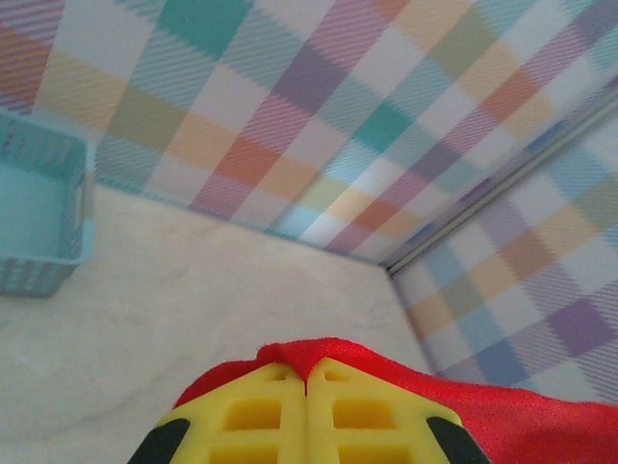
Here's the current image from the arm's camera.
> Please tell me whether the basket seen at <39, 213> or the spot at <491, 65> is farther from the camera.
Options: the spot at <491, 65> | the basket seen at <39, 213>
the spot at <491, 65>
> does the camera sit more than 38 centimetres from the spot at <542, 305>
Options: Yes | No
Yes
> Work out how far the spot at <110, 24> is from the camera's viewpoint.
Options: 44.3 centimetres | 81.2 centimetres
44.3 centimetres
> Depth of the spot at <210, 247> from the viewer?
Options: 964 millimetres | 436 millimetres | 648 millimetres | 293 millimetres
648 millimetres
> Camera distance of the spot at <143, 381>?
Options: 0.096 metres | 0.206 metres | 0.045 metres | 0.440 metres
0.440 metres
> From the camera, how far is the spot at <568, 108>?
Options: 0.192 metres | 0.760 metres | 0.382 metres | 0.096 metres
0.760 metres
